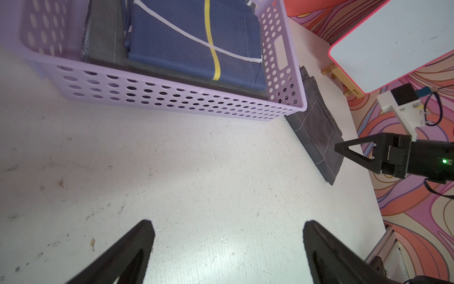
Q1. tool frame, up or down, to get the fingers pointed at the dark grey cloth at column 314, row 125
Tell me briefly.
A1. It's down.

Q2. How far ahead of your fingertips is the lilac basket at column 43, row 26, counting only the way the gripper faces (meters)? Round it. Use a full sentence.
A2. Depth-wise, along the approach, the lilac basket at column 43, row 26 lies in front of the fingers by 0.09 meters.

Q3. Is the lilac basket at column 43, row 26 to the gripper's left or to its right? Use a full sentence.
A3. To reach the lilac basket at column 43, row 26, the hand has to go left.

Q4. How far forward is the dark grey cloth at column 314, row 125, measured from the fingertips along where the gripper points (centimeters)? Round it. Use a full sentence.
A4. In the pointing direction, the distance still to close between the jaws and the dark grey cloth at column 314, row 125 is 33 centimeters.

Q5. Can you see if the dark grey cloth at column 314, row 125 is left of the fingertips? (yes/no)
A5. no

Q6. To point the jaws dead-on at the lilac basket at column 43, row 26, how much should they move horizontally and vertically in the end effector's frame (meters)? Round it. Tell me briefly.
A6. You'd move 0.15 meters to the left and 0.11 meters up.

